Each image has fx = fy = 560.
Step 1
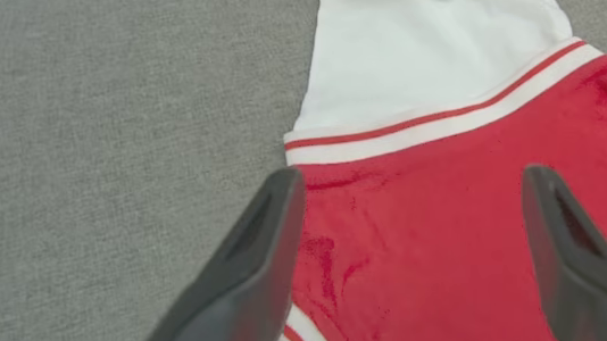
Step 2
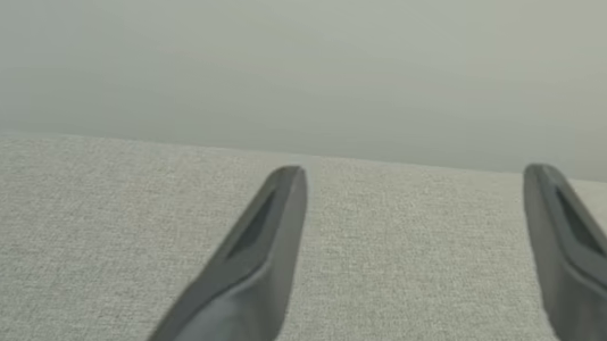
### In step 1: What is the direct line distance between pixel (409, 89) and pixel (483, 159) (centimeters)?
5.0

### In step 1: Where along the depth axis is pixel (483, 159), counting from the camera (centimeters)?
24.5

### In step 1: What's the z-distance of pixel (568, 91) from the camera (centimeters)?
25.6

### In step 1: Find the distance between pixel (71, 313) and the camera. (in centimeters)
23.2

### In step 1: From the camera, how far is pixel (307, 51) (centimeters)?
28.6

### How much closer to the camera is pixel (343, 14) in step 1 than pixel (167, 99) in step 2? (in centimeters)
42.7

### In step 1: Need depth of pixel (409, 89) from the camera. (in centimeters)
26.4

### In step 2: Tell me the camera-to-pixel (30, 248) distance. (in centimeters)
33.4

